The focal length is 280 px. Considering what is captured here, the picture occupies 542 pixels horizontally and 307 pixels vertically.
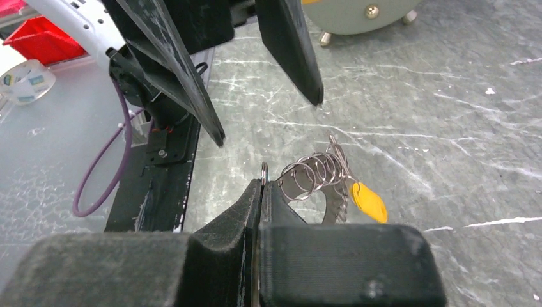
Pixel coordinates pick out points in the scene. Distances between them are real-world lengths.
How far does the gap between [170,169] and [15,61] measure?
597 mm

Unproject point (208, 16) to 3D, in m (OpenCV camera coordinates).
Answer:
(-0.040, -0.079, 0.161)

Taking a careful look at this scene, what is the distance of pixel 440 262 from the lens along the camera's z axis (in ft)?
0.91

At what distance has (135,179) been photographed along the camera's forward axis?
1.398 feet

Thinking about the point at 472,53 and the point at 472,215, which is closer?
the point at 472,215

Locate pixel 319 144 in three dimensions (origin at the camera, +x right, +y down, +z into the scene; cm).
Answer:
(6.1, -1.1, 39.2)

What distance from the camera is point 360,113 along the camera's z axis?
0.41 metres

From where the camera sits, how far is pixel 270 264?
0.104ft

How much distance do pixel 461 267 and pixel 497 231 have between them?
5.5cm

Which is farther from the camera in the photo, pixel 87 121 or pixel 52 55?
pixel 52 55

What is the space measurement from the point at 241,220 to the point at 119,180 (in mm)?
417

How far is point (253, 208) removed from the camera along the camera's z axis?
101 mm

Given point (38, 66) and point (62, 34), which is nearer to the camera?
point (38, 66)

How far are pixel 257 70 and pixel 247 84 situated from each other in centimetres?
4.1

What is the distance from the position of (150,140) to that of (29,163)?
261mm

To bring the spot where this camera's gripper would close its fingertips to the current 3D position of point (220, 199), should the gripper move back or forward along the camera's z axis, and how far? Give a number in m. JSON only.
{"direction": "forward", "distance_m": 0.228}

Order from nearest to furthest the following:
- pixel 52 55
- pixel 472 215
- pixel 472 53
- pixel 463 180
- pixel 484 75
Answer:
pixel 472 215 → pixel 463 180 → pixel 484 75 → pixel 472 53 → pixel 52 55

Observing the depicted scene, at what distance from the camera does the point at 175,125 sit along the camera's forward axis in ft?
1.52

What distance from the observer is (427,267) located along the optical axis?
0.03m

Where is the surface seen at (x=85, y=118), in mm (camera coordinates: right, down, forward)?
(-384, -69, 555)

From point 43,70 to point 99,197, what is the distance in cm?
44.6

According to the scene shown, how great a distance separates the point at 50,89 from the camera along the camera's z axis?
657 millimetres

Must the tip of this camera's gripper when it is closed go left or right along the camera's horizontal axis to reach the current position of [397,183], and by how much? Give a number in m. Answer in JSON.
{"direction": "right", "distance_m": 0.153}

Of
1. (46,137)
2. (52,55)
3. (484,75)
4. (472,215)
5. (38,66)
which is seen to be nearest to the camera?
(472,215)

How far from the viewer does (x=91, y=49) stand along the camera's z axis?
14.05 inches

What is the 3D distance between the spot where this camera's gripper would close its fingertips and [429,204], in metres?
0.24

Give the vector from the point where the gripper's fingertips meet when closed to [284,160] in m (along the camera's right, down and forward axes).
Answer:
(0.018, -0.007, 0.241)
